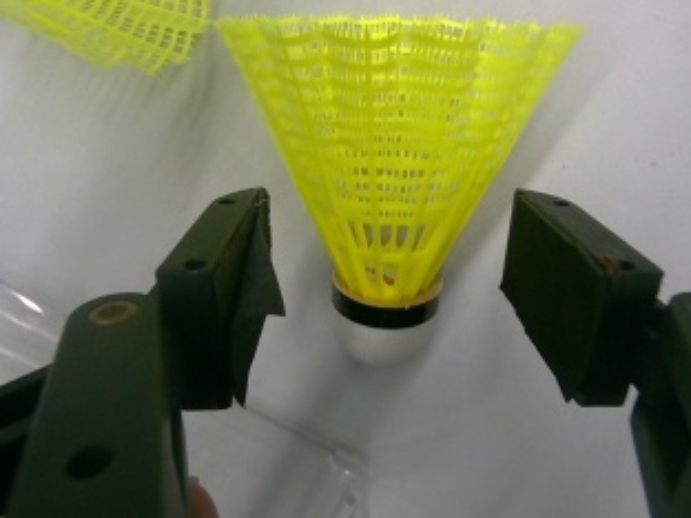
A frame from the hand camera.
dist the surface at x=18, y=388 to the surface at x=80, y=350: 1.1 cm
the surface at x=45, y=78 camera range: 12.3 cm
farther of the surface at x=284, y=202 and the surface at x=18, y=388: the surface at x=284, y=202
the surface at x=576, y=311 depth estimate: 7.8 cm
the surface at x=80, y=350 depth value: 6.6 cm
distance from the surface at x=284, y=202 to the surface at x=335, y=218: 4.0 cm
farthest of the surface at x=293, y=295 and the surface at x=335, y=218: the surface at x=293, y=295
